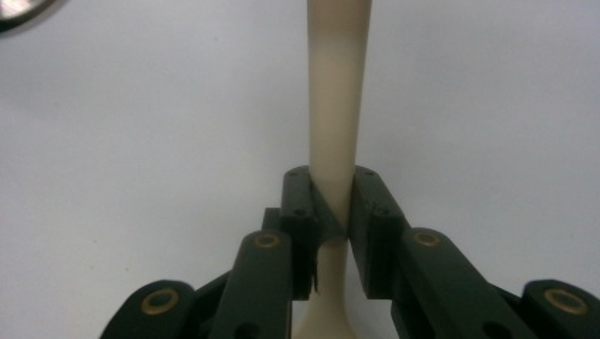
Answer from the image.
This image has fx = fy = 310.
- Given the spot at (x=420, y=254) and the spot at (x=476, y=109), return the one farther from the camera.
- The spot at (x=476, y=109).
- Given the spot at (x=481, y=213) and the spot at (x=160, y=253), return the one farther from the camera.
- The spot at (x=160, y=253).
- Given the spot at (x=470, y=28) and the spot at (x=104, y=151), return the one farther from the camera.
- The spot at (x=104, y=151).
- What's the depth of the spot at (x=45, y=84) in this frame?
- Around 179 mm.
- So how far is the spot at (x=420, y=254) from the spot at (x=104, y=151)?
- Around 171 mm.
